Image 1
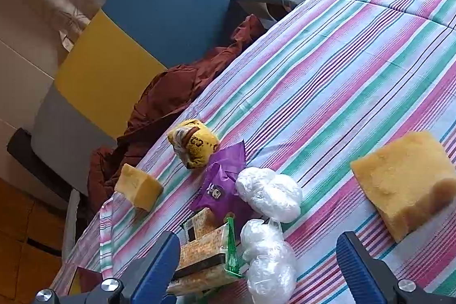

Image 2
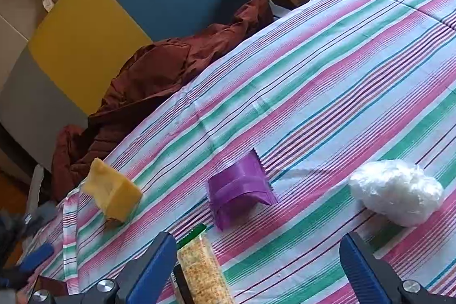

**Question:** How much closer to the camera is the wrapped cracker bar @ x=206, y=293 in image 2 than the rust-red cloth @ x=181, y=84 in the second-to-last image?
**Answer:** 37.4 centimeters

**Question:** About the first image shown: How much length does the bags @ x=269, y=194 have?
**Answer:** 6.6 centimeters

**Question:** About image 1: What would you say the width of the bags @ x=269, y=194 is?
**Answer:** 4.0 centimeters

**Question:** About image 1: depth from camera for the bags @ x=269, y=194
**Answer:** 21.3 centimeters

